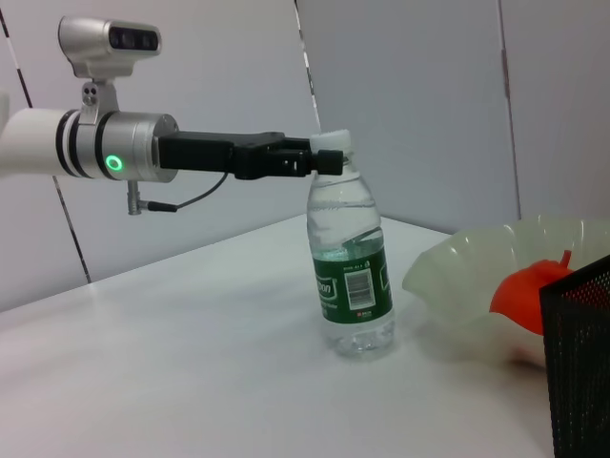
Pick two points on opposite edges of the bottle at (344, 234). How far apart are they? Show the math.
Real size ≈ 18.1 cm
Opposite edges: (328, 133), (364, 351)
Apparent size = √((364 - 328)² + (351 - 133)²) = 221 px
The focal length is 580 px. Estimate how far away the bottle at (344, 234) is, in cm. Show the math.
Depth = focal length · real size / apparent size = 580 · 18.1 / 221 = 47.5 cm
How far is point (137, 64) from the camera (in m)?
0.798
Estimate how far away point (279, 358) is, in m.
0.502
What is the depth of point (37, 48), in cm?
74.3
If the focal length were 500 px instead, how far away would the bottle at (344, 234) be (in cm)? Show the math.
Depth = focal length · real size / apparent size = 500 · 18.1 / 221 = 41.0 cm
